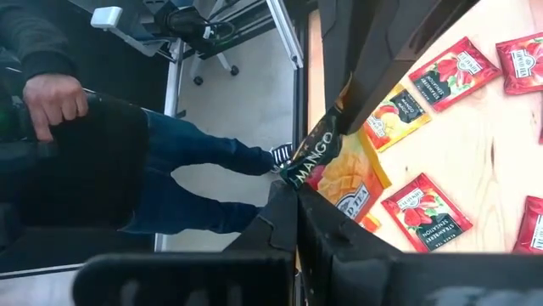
real distance the surface at <454, 203> to the seated person at <76, 161>	69 centimetres
nearest pick (the surface at <358, 196>, the seated person at <76, 161>)	the surface at <358, 196>
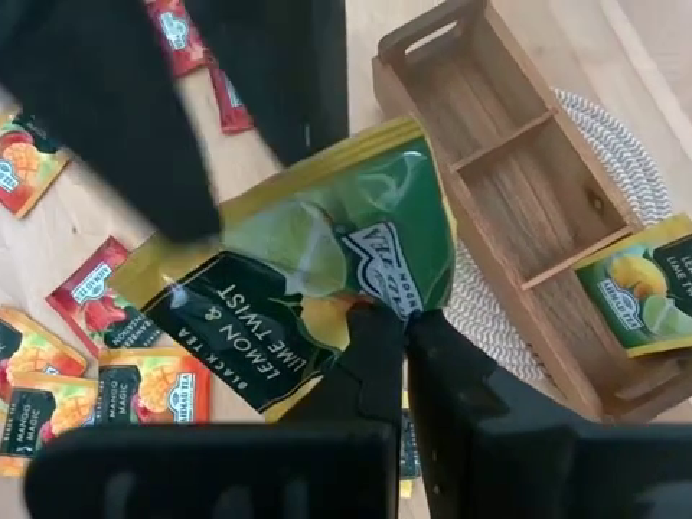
real distance the surface at <551, 154> to the yellow-green tea sachet at <315, 281>	23 centimetres
nearest pick (the yellow-green tea sachet at <315, 281>, the round woven mat at <495, 312>)	the yellow-green tea sachet
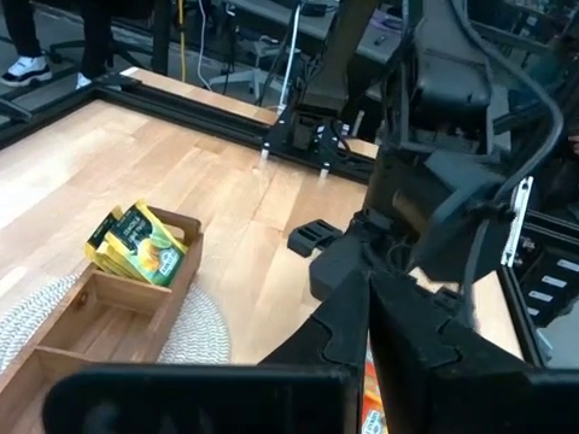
real distance the surface at <423, 75> to the surface at <86, 205>	42 centimetres
nearest pick (the surface at <217, 66>, the surface at <56, 357>)	the surface at <56, 357>
